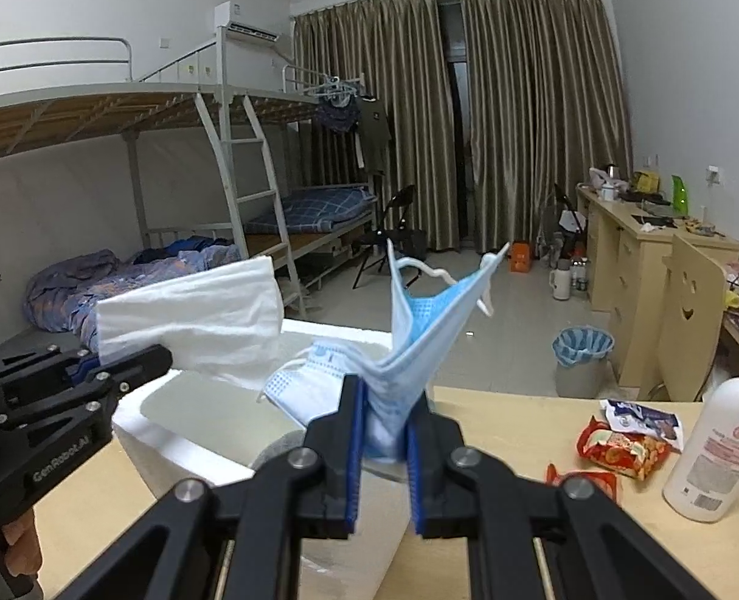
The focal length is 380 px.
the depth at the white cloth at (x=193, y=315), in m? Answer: about 0.20 m
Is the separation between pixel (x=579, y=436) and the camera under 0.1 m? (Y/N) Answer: N
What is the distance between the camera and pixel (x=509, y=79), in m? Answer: about 2.74 m
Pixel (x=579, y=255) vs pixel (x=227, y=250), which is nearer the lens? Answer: pixel (x=227, y=250)
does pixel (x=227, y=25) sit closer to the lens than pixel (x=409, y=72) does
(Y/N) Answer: Y
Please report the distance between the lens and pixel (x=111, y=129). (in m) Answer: about 1.73 m
